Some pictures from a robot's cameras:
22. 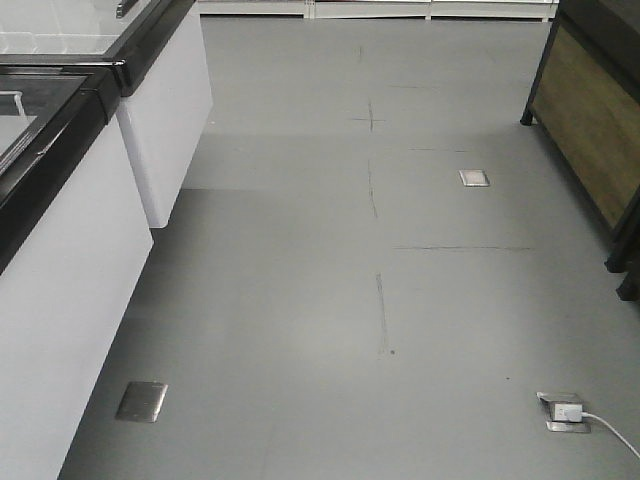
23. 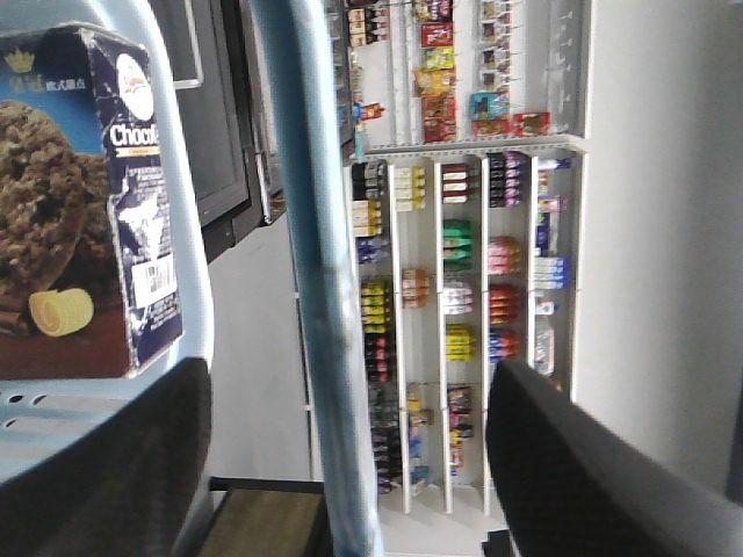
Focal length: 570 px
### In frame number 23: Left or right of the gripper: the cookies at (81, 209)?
Left.

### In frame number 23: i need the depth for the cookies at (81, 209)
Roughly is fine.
20 centimeters.

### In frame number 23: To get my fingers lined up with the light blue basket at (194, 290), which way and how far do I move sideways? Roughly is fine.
Left 7 centimeters.

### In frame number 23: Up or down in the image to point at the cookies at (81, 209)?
Up.

